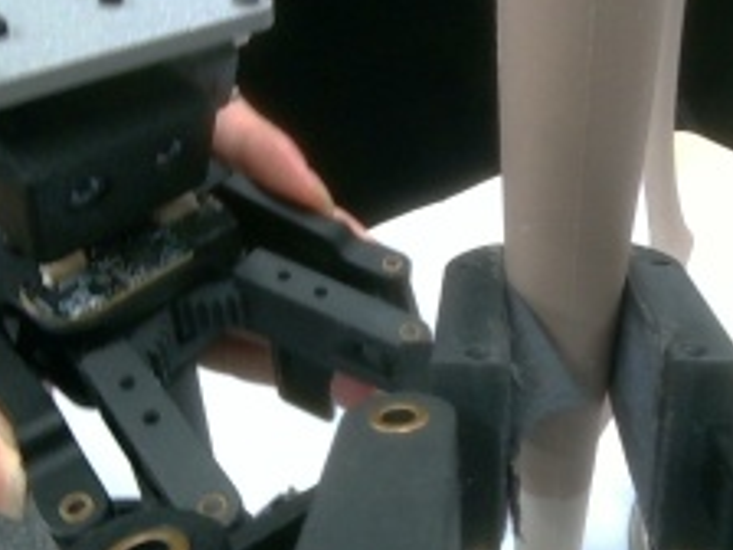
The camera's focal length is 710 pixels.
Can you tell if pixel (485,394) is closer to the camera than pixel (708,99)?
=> Yes
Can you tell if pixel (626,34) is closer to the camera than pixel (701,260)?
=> Yes
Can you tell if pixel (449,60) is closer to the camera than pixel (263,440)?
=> No
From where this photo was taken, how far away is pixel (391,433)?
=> 70 mm
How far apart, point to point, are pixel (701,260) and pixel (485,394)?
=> 467 mm
